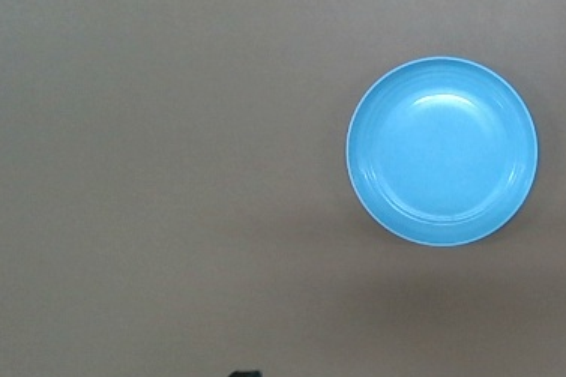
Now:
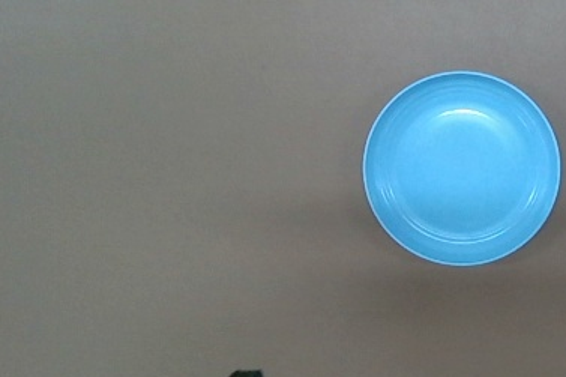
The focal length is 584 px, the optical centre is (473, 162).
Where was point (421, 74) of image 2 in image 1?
[400, 61]
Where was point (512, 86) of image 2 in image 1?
[489, 70]
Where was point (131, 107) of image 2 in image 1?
[118, 99]
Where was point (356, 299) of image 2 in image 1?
[343, 282]
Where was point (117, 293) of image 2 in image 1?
[108, 282]
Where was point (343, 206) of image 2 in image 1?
[327, 191]
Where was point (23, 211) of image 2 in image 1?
[13, 203]
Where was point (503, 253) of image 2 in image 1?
[484, 232]
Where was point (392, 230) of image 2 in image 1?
[376, 213]
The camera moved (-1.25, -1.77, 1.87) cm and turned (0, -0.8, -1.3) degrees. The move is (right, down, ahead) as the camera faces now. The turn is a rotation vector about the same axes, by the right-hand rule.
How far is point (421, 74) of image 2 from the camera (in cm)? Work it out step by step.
Same point in image 1: (400, 61)
Lens distortion: small
Without the rotation = (400, 61) rotated by (0, 0.8, 1.3) degrees = (411, 60)
Parallax in y = 60 - 74 = -14 px
Pixels from centre = 60 - 162 = -102 px
Depth = (focal length * move down - pixels from centre * move ahead) / parallax = (584 * (-1.77) - (-102) * 1.87) / (-14) = (-1033.68 - (-190.74)) / (-14) = -842.94 / (-14) = 60.2 cm
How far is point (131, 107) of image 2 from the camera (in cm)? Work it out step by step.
Same point in image 1: (118, 99)
Lens distortion: small
Without the rotation = (118, 99) rotated by (0, 0.8, 1.3) degrees = (131, 92)
Parallax in y = 92 - 107 = -15 px
Pixels from centre = 92 - 162 = -70 px
Depth = (focal length * move down - pixels from centre * move ahead) / parallax = (584 * (-1.77) - (-70) * 1.87) / (-15) = (-1033.68 - (-130.9)) / (-15) = -902.78 / (-15) = 60.2 cm
